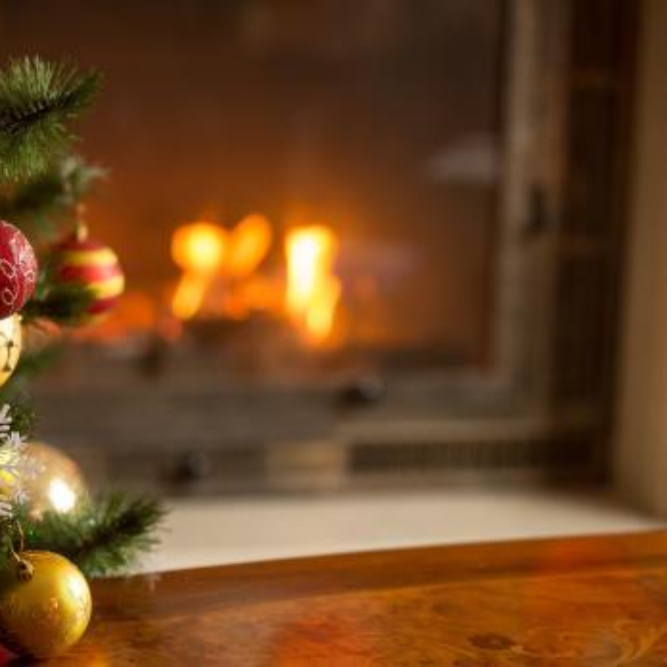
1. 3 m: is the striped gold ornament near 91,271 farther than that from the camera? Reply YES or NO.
NO
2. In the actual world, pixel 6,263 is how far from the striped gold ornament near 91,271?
0.29 m
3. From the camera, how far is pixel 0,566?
1.23 m
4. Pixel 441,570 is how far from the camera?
1.40 m
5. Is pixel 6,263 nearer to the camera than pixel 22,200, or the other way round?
Pixel 6,263
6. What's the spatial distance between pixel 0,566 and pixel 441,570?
0.34 m
